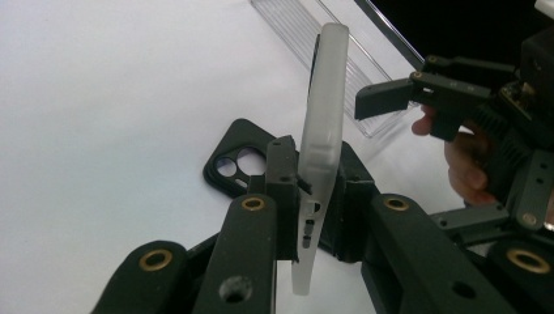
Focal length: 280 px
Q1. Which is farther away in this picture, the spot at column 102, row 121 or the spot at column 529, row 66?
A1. the spot at column 102, row 121

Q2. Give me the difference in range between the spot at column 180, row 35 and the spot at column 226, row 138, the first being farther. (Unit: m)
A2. approx. 0.045 metres

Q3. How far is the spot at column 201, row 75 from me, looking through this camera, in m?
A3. approx. 0.289 metres

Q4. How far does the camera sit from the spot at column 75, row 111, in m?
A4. approx. 0.220 metres

